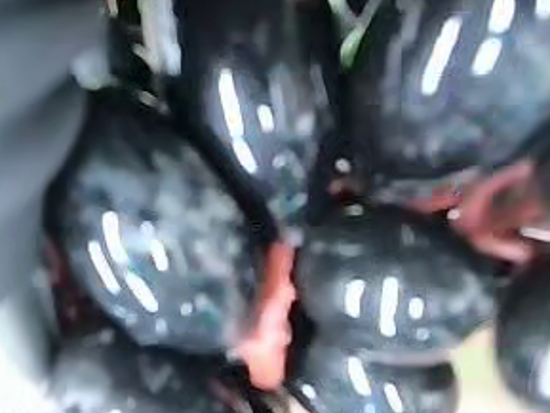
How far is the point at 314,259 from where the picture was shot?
8.1 centimetres

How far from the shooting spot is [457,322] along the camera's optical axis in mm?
77

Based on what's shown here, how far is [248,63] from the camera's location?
74 millimetres

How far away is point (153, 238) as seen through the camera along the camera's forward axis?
0.070 meters

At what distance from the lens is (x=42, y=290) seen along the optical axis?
75 mm

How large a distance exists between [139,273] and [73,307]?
1.7 cm

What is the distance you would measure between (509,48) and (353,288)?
3.1cm

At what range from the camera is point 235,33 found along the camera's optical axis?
0.242 feet

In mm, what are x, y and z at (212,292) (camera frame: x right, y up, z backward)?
(-8, -10, -72)

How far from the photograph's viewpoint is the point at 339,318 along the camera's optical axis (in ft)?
0.261

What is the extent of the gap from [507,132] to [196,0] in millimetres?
39

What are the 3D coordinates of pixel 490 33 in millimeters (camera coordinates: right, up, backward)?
(22, 18, -73)

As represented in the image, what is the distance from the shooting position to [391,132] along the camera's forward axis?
79 millimetres

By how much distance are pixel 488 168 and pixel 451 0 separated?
0.021 m

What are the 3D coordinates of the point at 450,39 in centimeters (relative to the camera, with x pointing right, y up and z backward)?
(1.8, 1.8, -7.4)

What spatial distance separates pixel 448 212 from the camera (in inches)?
3.44

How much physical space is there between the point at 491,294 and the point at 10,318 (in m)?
0.061

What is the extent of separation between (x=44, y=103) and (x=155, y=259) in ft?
0.071
